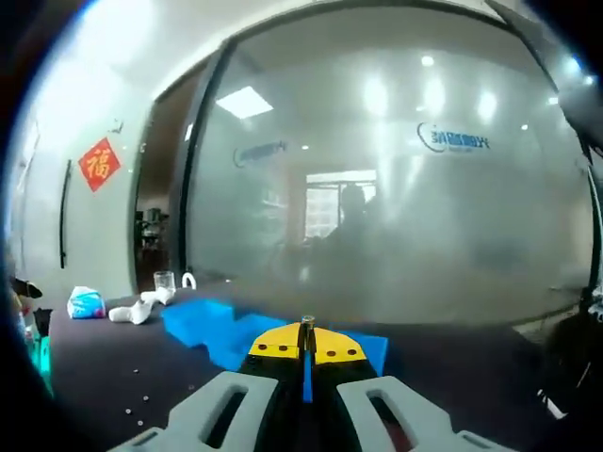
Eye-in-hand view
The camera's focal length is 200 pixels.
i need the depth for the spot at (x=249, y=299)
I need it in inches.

25.5 in

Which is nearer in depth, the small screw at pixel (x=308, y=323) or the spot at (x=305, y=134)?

the small screw at pixel (x=308, y=323)

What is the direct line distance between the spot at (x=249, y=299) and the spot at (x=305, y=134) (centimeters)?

58.8 cm

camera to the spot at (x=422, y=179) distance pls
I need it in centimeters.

46.1 cm

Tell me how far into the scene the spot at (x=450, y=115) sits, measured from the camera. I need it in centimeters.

41.7 cm

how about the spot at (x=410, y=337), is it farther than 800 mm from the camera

no

